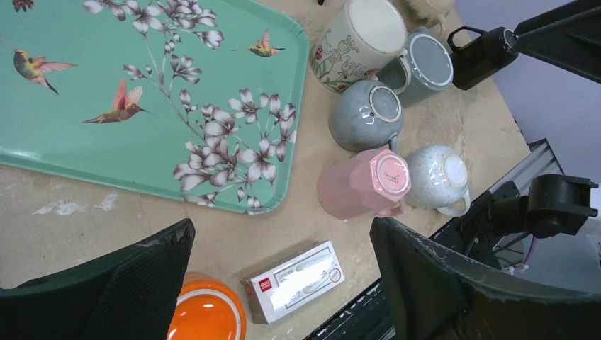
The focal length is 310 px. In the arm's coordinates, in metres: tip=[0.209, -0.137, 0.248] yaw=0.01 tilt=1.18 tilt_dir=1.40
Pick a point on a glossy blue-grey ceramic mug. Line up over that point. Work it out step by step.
Glossy blue-grey ceramic mug: pixel (368, 115)
Going straight down, the gripper lands at: (215, 250)
Error right in the image ≈ 0.165 m
Error up in the image ≈ 0.171 m
Image right, in the arm's axes = (cos(yaw), sin(yaw)) = (cos(0.01), sin(0.01)) = (1.000, 0.010)
Image up, in the arm's axes = (-sin(yaw), cos(yaw)) = (-0.010, 1.000)
Move = error right * image right + error up * image up = 0.165 * (1.000, 0.010) + 0.171 * (-0.010, 1.000) = (0.163, 0.173) m
Target = tip + move = (0.209, -0.137) + (0.163, 0.173) = (0.372, 0.036) m
Distance to move = sqrt(0.163^2 + 0.173^2) = 0.238 m
Lined up already (within 0.02 m)? 0.238 >= 0.02, so no
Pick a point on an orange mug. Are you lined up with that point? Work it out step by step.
Orange mug: pixel (209, 318)
Going straight down, the gripper lands at: (215, 250)
Error right in the image ≈ -0.013 m
Error up in the image ≈ -0.061 m
Image right, in the arm's axes = (cos(yaw), sin(yaw)) = (cos(0.01), sin(0.01)) = (1.000, 0.010)
Image up, in the arm's axes = (-sin(yaw), cos(yaw)) = (-0.010, 1.000)
Move = error right * image right + error up * image up = -0.013 * (1.000, 0.010) + (-0.061) * (-0.010, 1.000) = (-0.012, -0.061) m
Target = tip + move = (0.209, -0.137) + (-0.012, -0.061) = (0.197, -0.198) m
Distance to move = sqrt((-0.012)^2 + (-0.061)^2) = 0.062 m
Lined up (within 0.02 m)? 0.062 >= 0.02, so no
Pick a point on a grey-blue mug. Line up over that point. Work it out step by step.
Grey-blue mug: pixel (418, 72)
Going straight down, the gripper lands at: (215, 250)
Error right in the image ≈ 0.261 m
Error up in the image ≈ 0.262 m
Image right, in the arm's axes = (cos(yaw), sin(yaw)) = (cos(0.01), sin(0.01)) = (1.000, 0.010)
Image up, in the arm's axes = (-sin(yaw), cos(yaw)) = (-0.010, 1.000)
Move = error right * image right + error up * image up = 0.261 * (1.000, 0.010) + 0.262 * (-0.010, 1.000) = (0.258, 0.265) m
Target = tip + move = (0.209, -0.137) + (0.258, 0.265) = (0.467, 0.128) m
Distance to move = sqrt(0.258^2 + 0.265^2) = 0.370 m
Lined up already (within 0.02 m)? 0.370 >= 0.02, so no
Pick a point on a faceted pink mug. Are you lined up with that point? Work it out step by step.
Faceted pink mug: pixel (363, 184)
Going straight down, the gripper lands at: (215, 250)
Error right in the image ≈ 0.145 m
Error up in the image ≈ 0.073 m
Image right, in the arm's axes = (cos(yaw), sin(yaw)) = (cos(0.01), sin(0.01)) = (1.000, 0.010)
Image up, in the arm's axes = (-sin(yaw), cos(yaw)) = (-0.010, 1.000)
Move = error right * image right + error up * image up = 0.145 * (1.000, 0.010) + 0.073 * (-0.010, 1.000) = (0.144, 0.074) m
Target = tip + move = (0.209, -0.137) + (0.144, 0.074) = (0.353, -0.063) m
Distance to move = sqrt(0.144^2 + 0.074^2) = 0.162 m
Lined up (within 0.02 m)? 0.162 >= 0.02, so no
